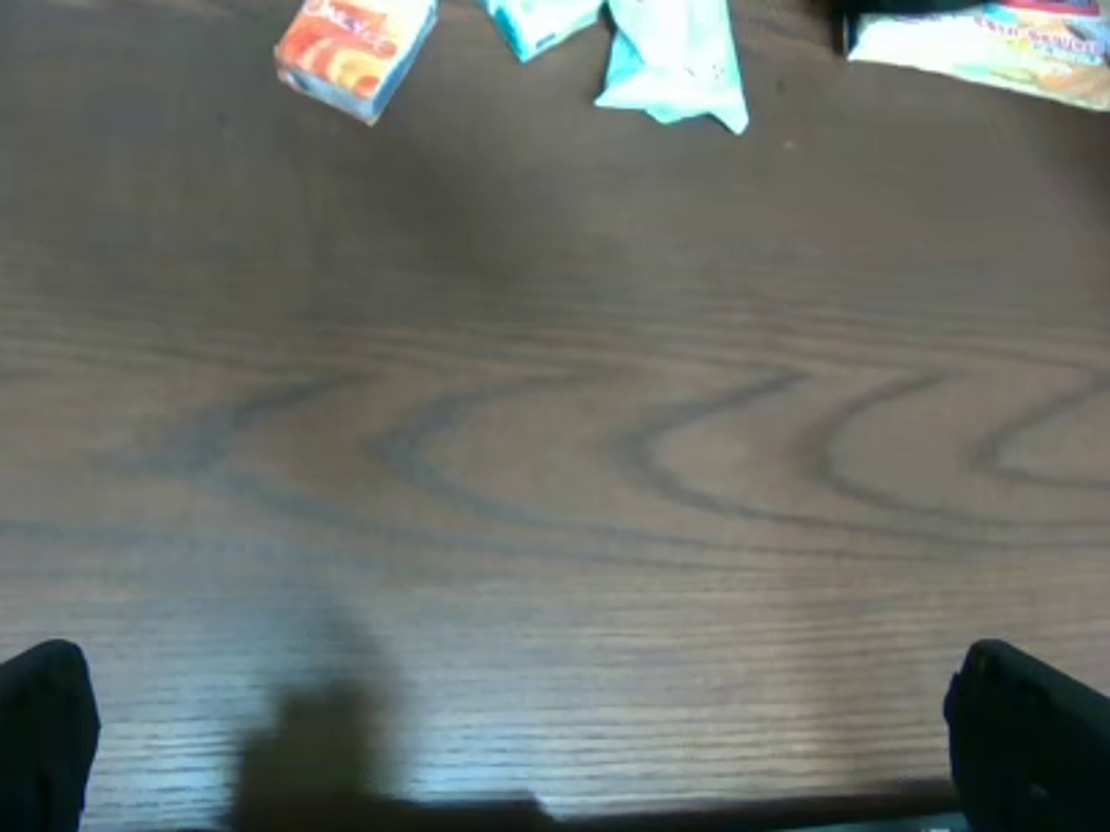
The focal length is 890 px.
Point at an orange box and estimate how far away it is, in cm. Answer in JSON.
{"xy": [363, 23], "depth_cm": 41.8}
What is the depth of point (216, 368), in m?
0.400
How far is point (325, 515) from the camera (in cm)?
39.6
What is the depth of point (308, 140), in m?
0.430
